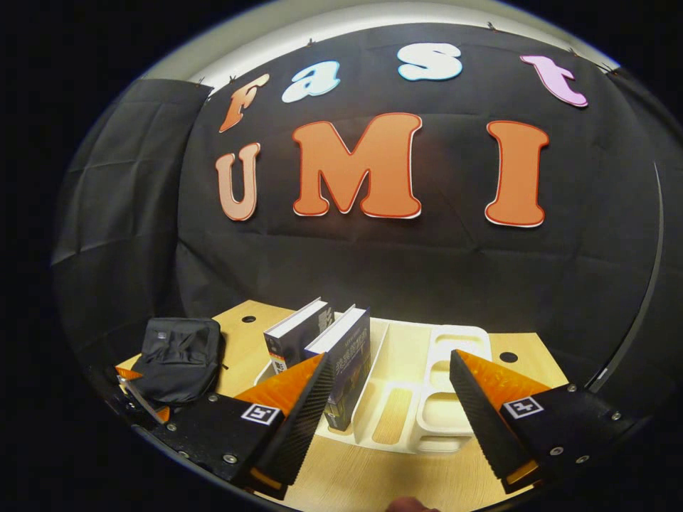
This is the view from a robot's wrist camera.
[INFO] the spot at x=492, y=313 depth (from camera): 20 in
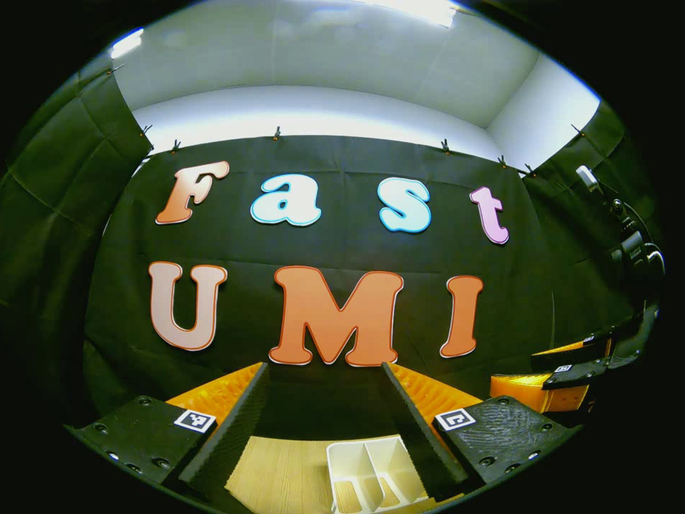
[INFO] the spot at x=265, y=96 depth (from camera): 40 in
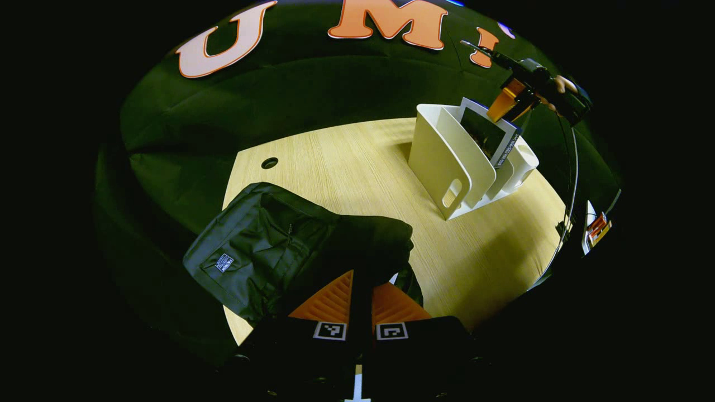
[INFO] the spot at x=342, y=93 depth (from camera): 18 in
